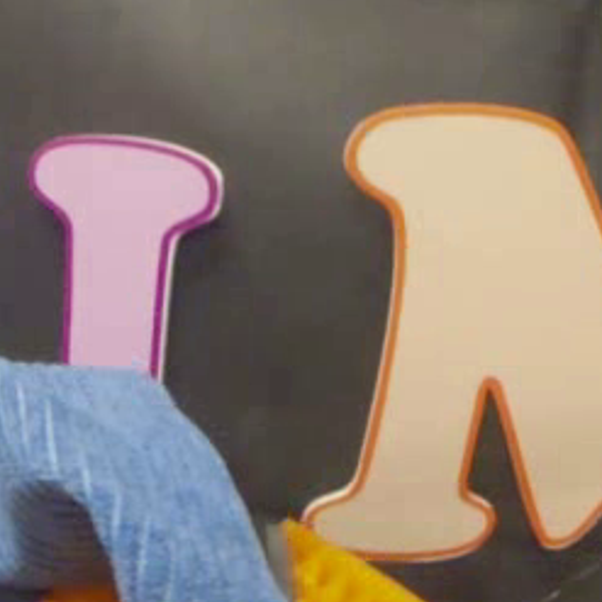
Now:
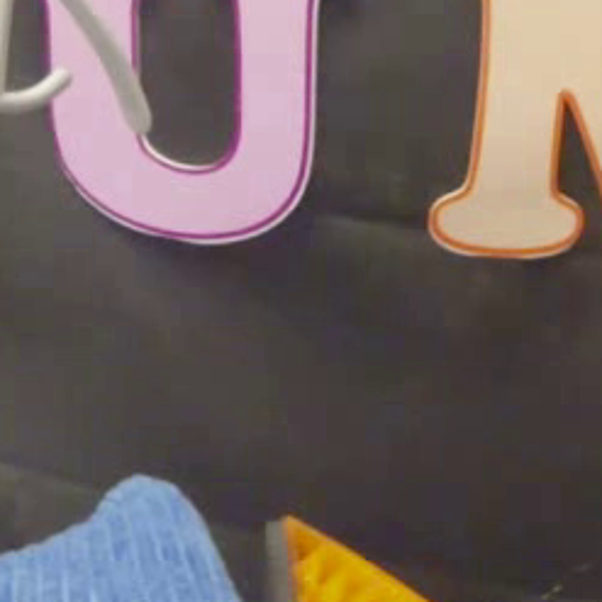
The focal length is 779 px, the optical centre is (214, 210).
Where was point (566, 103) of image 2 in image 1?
[489, 390]
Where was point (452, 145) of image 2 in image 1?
[337, 432]
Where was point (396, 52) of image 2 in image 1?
[272, 313]
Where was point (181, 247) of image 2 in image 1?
out of view
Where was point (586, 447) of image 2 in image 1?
out of view
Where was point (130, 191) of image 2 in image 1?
out of view
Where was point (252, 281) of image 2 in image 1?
hidden
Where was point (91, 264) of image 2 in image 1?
out of view
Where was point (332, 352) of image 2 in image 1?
out of view
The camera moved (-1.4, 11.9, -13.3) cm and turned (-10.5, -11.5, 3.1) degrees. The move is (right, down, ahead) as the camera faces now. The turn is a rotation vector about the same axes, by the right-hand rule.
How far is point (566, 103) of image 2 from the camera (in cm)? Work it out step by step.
In image 1: (489, 390)
Lens distortion: too large to triangulate
Depth by eye ≈ 53.5 cm
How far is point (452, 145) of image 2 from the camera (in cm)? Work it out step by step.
In image 1: (337, 432)
Lens distortion: too large to triangulate
Depth by eye ≈ 57.9 cm
